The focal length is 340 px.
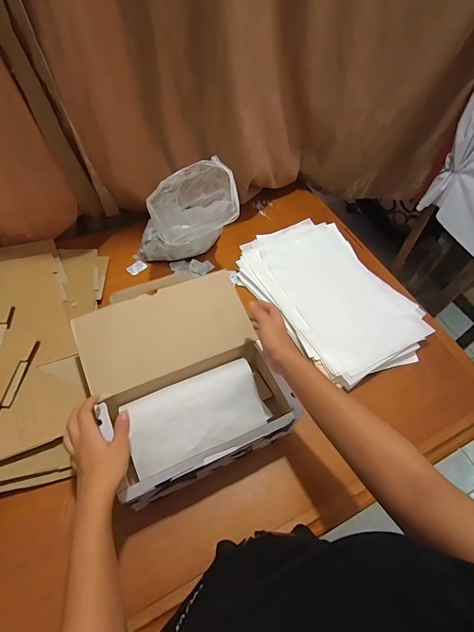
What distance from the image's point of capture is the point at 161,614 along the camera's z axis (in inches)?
18.13

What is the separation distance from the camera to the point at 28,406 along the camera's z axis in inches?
21.98

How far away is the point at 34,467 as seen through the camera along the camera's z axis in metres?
0.538

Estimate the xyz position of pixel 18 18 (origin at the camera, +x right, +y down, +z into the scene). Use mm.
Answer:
(-287, -392, 449)

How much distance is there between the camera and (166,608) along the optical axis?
46.4 cm

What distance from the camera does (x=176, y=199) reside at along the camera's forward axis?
73.6cm

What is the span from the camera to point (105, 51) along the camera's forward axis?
1.808ft

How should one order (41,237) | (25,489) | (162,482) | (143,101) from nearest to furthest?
1. (162,482)
2. (25,489)
3. (143,101)
4. (41,237)

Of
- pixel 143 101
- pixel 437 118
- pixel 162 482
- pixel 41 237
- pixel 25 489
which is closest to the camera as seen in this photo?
pixel 162 482

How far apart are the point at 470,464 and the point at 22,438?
1560 millimetres

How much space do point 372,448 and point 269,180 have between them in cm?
72.0

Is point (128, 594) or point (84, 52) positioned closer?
point (128, 594)

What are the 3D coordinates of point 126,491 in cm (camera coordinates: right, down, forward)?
(-14.2, 22.6, 43.9)

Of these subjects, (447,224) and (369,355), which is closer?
(369,355)

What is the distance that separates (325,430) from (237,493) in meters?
0.212

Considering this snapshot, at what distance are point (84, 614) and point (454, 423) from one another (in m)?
0.661

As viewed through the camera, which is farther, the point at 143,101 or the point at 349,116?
the point at 349,116

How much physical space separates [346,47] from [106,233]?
66.6 cm

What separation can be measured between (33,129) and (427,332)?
2.716 ft

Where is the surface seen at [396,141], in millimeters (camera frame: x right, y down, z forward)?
(446, -488, 955)

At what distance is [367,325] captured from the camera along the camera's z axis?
27.76 inches

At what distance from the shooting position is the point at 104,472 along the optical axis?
394mm

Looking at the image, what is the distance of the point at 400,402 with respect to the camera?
0.662m
